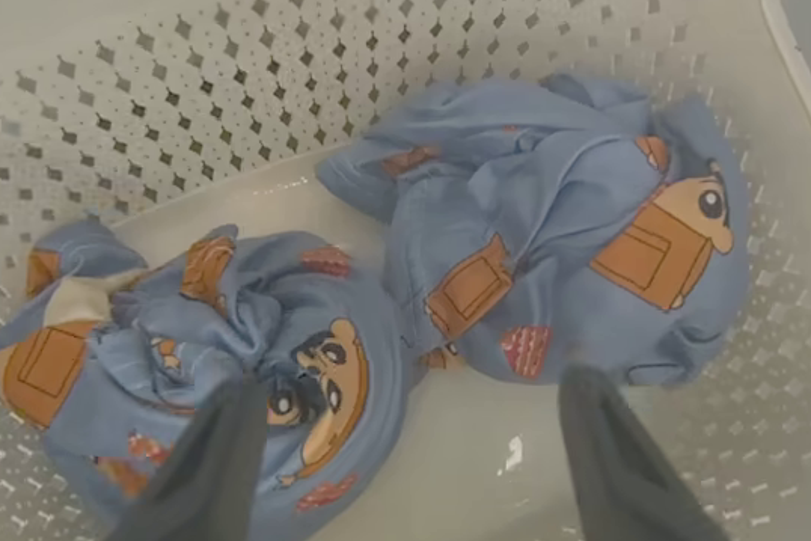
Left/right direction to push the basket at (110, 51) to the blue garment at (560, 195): right.
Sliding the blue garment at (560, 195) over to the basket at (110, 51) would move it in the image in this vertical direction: up.
